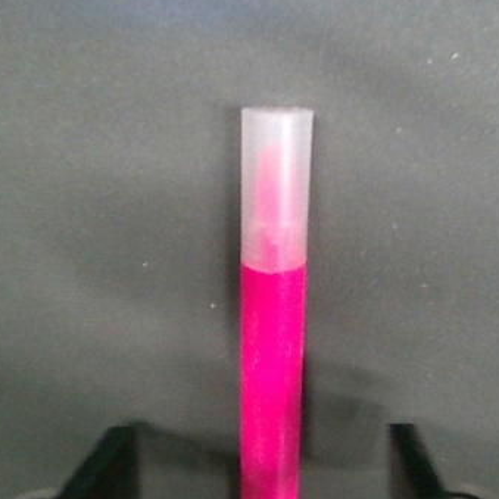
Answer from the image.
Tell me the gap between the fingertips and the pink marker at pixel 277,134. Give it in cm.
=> 9.7 cm
